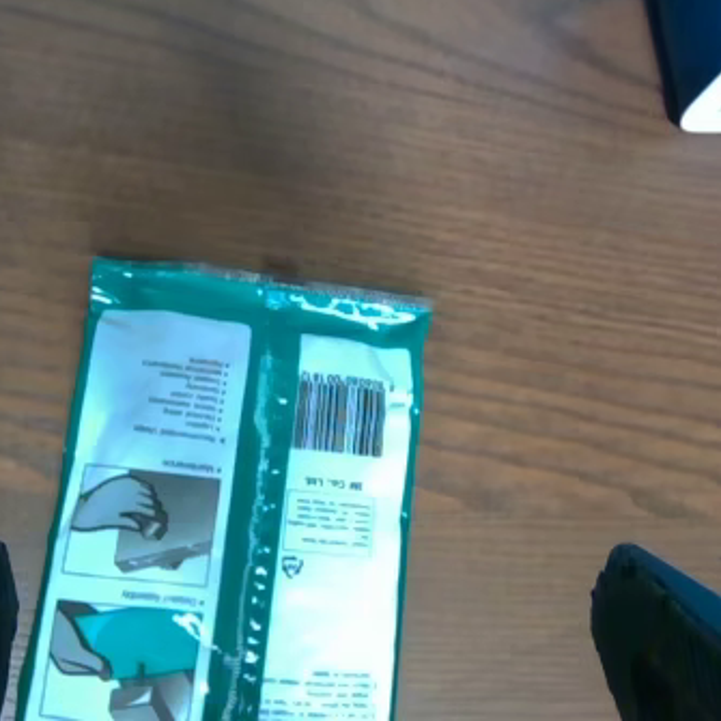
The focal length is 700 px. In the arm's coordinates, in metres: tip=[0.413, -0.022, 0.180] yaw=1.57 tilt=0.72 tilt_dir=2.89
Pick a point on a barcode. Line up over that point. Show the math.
Barcode: at (338, 405)
Going straight down, the gripper lands at: (206, 533)
Error right in the picture ≈ 0.050 m
Error up in the picture ≈ 0.049 m
Picture right, in the arm's axes = (cos(yaw), sin(yaw)) = (cos(1.57), sin(1.57)) = (0.001, 1.000)
Picture up, in the arm's axes = (-sin(yaw), cos(yaw)) = (-1.000, 0.001)
Move = error right × picture right + error up × picture up = 0.050 × (0.001, 1.000) + 0.049 × (-1.000, 0.001) = (-0.049, 0.050) m
Goal = tip + move = (0.413, -0.022) + (-0.049, 0.050) = (0.364, 0.028) m
Distance to move = √((-0.049)² + 0.050²) = 0.070 m
Lined up before moving (within 0.02 m)? 0.070 ≥ 0.02, so no
